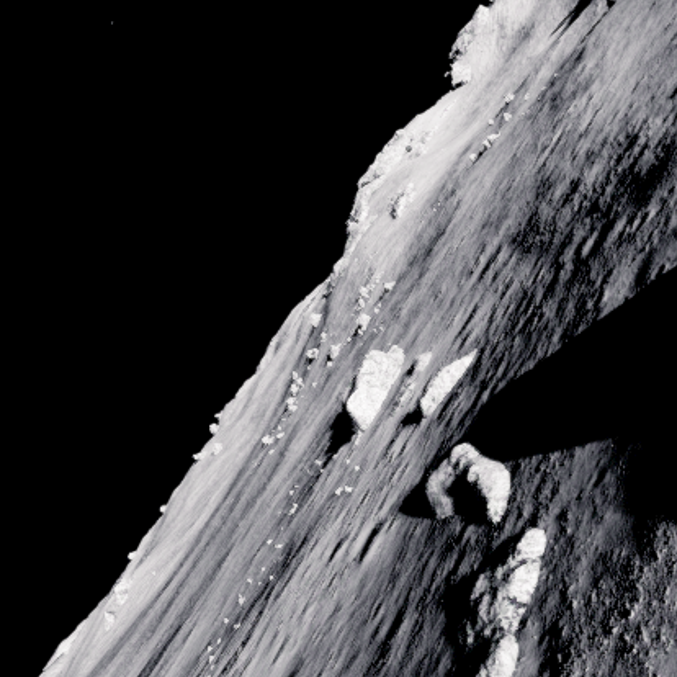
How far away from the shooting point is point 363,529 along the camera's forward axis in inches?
722

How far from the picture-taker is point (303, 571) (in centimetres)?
2146

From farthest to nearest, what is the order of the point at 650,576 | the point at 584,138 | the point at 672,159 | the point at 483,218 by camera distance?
the point at 483,218 > the point at 584,138 > the point at 672,159 > the point at 650,576

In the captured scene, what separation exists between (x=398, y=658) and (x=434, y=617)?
1275 mm

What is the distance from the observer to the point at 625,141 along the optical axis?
65.4ft

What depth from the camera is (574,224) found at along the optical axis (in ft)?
61.4

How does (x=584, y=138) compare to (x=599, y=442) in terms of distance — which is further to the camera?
(x=584, y=138)

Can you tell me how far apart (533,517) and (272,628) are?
593 inches

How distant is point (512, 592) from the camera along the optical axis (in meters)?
7.78

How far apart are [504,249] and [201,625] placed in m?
29.8

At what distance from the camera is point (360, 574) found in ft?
51.6

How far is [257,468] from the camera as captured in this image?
7277cm

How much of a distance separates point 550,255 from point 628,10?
115 ft

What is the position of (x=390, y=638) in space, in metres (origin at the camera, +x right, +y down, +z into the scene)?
(1.19, 6.73, 11.31)

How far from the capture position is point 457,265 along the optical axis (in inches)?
1497

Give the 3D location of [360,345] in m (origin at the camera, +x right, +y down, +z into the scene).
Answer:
(2.78, 0.89, 58.98)

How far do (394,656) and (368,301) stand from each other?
70.2 meters

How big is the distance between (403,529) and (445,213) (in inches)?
2298

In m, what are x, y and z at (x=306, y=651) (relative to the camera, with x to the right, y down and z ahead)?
(-0.91, 9.53, 15.55)

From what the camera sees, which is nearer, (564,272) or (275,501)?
(564,272)

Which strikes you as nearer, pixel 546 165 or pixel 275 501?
pixel 546 165

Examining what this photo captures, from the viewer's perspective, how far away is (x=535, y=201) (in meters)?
28.4

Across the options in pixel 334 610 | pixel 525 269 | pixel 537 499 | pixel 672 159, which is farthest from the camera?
pixel 525 269
